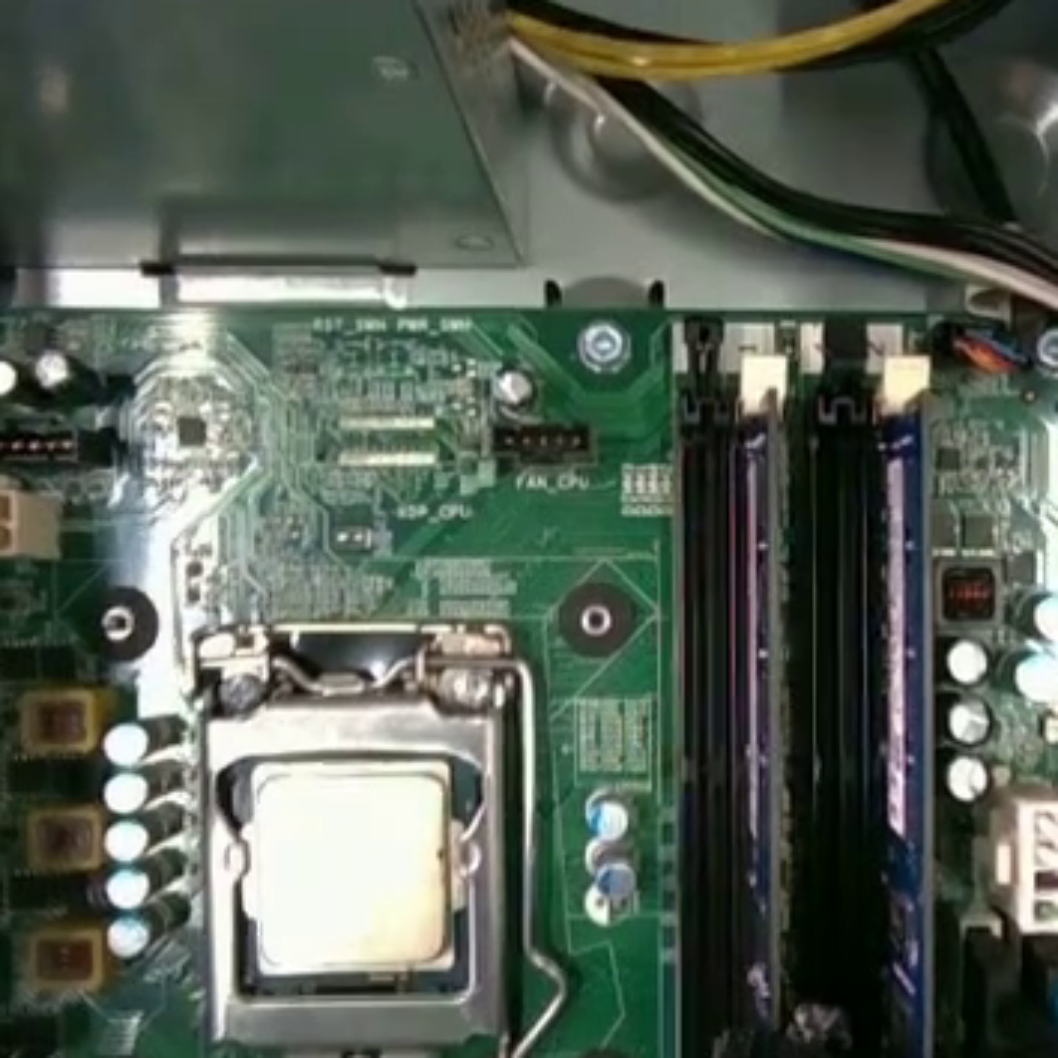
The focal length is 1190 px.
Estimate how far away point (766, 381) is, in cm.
16.8
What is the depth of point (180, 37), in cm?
11.4
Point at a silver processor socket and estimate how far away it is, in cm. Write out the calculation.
Position in the image: (351, 868)
Opposite edges: (208, 860), (537, 847)
Size in pixels = sqrt((537 - 208)**2 + (860 - 847)**2) = 329 px
True size ~ 5.0 cm
Depth = focal length * true size / size in pixels = 1190 * 5.0 / 329 = 18.1 cm
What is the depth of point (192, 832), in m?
0.18
